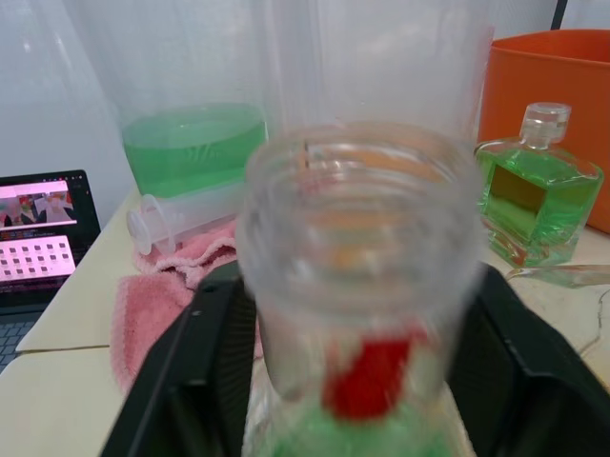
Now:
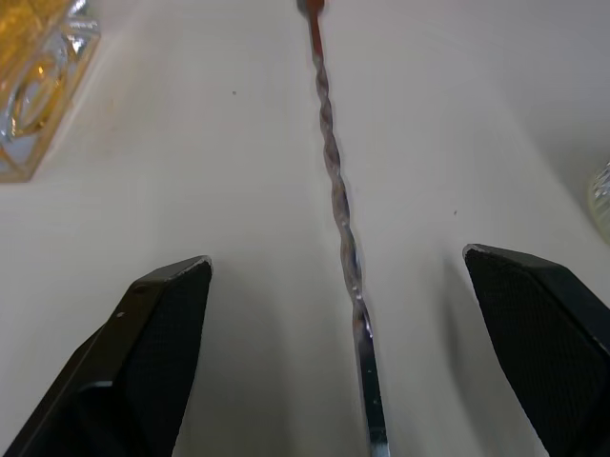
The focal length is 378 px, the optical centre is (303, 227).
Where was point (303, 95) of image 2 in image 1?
out of view
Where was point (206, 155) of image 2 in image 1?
out of view
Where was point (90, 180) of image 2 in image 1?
out of view
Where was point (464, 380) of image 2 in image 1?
out of view
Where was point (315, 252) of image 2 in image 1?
out of view
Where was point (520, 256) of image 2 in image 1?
on the gripper
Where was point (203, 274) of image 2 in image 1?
on the gripper
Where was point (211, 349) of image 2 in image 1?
out of view
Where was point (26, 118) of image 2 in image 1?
out of view
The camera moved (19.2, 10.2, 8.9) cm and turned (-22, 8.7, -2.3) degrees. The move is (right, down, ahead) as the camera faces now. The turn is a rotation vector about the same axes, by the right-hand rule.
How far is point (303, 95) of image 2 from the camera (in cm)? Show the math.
In image 1: out of view, so can't triangulate
Estimated depth: about 15.3 cm
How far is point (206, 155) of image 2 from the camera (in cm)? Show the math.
In image 1: out of view, so can't triangulate
Estimated depth: about 13.3 cm
